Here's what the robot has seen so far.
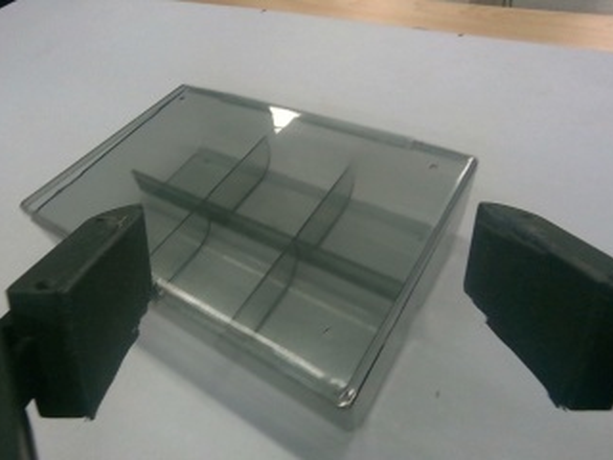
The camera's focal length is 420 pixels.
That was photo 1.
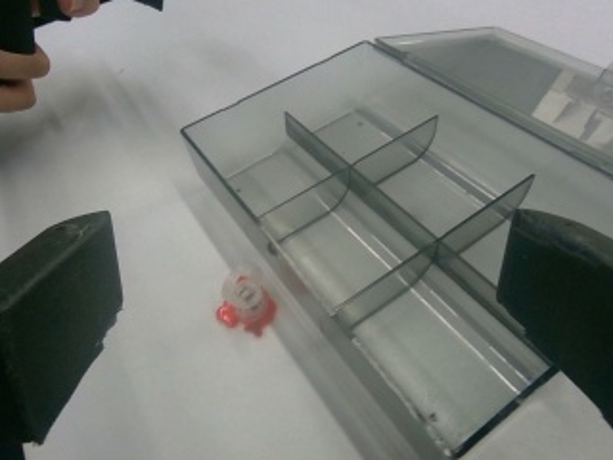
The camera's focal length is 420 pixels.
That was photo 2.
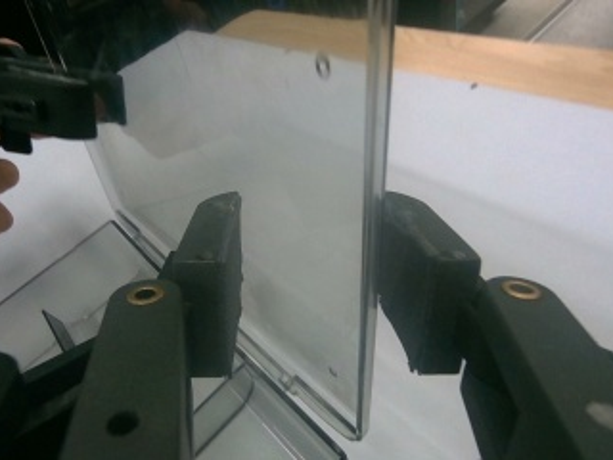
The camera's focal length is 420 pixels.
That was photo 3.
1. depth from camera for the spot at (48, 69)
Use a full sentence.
From where the picture was taken, the spot at (48, 69) is about 19.0 centimeters away.
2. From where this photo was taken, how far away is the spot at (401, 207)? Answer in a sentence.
The distance between the camera and the spot at (401, 207) comes out to 9.3 centimeters.
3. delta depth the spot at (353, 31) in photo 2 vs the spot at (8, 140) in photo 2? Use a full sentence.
The spot at (353, 31) in photo 2 is farther from the camera than the spot at (8, 140) in photo 2 by 4.8 centimeters.
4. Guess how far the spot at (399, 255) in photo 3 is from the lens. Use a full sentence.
The spot at (399, 255) in photo 3 has a depth from the camera of 8.7 centimeters.
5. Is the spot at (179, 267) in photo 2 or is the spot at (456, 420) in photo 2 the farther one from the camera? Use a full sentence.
Given the spot at (179, 267) in photo 2 and the spot at (456, 420) in photo 2, the farther one from the lens is the spot at (179, 267) in photo 2.
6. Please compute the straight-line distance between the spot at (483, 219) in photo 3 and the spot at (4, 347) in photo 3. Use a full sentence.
The straight-line distance between the spot at (483, 219) in photo 3 and the spot at (4, 347) in photo 3 is 27.1 centimeters.
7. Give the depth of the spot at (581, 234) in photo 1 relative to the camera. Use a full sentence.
Relative to the camera, the spot at (581, 234) in photo 1 sits at a depth of 21.6 centimeters.
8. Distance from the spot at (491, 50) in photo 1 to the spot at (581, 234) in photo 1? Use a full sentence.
The spot at (581, 234) in photo 1 and the spot at (491, 50) in photo 1 sit about 18.5 centimeters from each other.
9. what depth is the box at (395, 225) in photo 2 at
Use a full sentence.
The box at (395, 225) in photo 2 is at a depth of 20.3 centimeters.
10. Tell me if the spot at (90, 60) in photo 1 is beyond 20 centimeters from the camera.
yes
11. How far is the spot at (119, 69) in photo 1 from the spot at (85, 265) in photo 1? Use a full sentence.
The direct distance between the spot at (119, 69) in photo 1 and the spot at (85, 265) in photo 1 works out to 39.7 centimeters.
